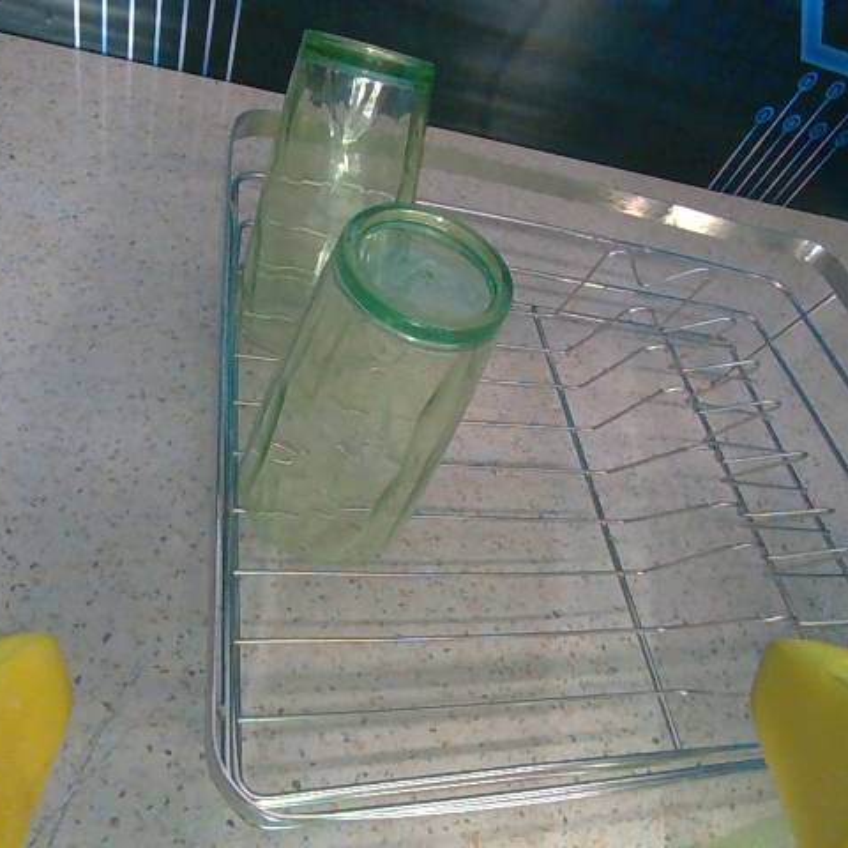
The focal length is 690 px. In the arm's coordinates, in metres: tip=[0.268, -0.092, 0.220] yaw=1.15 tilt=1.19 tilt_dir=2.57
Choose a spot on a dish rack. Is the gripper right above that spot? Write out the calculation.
Dish rack: at (622, 529)
Where the gripper would land: below the image
Gap right in the image ≈ 0.208 m
Gap up in the image ≈ 0.179 m
Image right, in the arm's axes = (cos(yaw), sin(yaw)) = (cos(1.15), sin(1.15)) = (0.408, 0.913)
Image up, in the arm's axes = (-sin(yaw), cos(yaw)) = (-0.913, 0.408)
Move = gap right × image right + gap up × image up = 0.208 × (0.408, 0.913) + 0.179 × (-0.913, 0.408) = (-0.079, 0.263) m
New position = tip + move = (0.268, -0.092) + (-0.079, 0.263) = (0.189, 0.171) m
Distance to move = √((-0.079)² + 0.263²) = 0.275 m
Lined up (within 0.02 m)? 0.275 ≥ 0.02, so no
